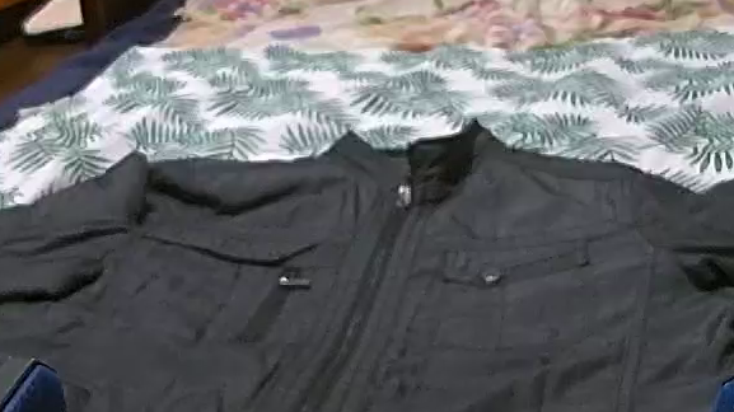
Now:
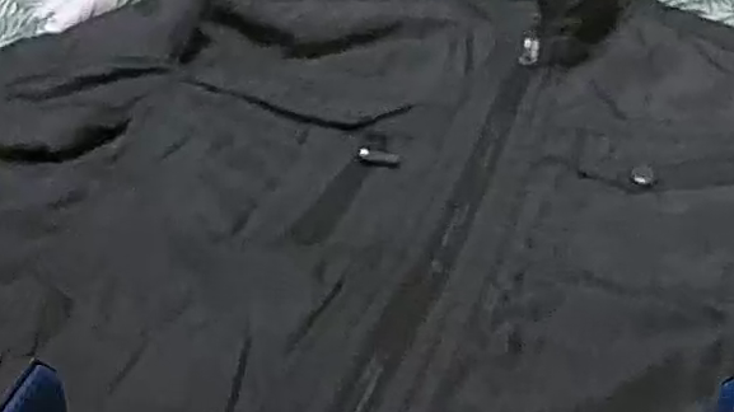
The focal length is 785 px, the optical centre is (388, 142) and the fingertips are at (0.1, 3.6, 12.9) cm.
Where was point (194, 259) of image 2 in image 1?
[172, 359]
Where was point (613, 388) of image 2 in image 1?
[469, 406]
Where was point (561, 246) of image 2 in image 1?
[432, 329]
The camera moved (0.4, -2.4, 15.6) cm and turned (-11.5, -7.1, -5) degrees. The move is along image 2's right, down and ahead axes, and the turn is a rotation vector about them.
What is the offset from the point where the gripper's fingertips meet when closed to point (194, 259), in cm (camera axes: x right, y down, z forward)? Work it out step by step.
Match in image 1: (172, 359)
Lens distortion: too large to triangulate
Estimated depth ≈ 35.2 cm
Right of the camera ≈ -8.9 cm
Down from the camera ≈ 5.4 cm
From the fingertips = (right, down, depth) - fingertips = (-8.9, 5.4, 35.2) - (0.1, 3.6, 12.9) = (-9.0, 1.8, 22.3) cm
Between the fingers? no
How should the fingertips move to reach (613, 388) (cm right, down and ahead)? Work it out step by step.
Match in image 1: (469, 406)
Lens distortion: large, but it has little effect on this depth
With the camera's turn undone = (469, 406) rotated by (11.5, 7.1, 5) degrees = (547, 253)
Parallax in y = 253 - 388 = -135 px
Pixels from centre = 253 - 142 = 111 px
Depth = (focal length · move down - pixels from centre · move ahead) / parallax = (785 · (-2.4) - 111 · 15.6) / (-135) = (-1884 - 1731.6) / (-135) = -3615.6 / (-135) = 26.8 cm
Right of the camera ≈ 8.2 cm
Down from the camera ≈ 8.9 cm
From the fingertips = (right, down, depth) - fingertips = (8.2, 8.9, 26.8) - (0.1, 3.6, 12.9) = (8.1, 5.3, 13.9) cm
Between the fingers? no
